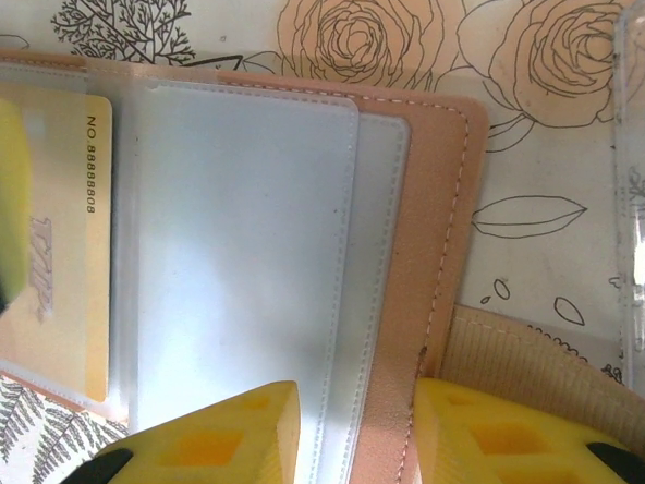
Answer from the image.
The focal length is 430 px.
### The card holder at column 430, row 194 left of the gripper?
no

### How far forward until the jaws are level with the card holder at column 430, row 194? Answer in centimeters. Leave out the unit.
1.2

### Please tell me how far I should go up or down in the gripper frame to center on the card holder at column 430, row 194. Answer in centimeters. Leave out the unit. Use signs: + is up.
4.3

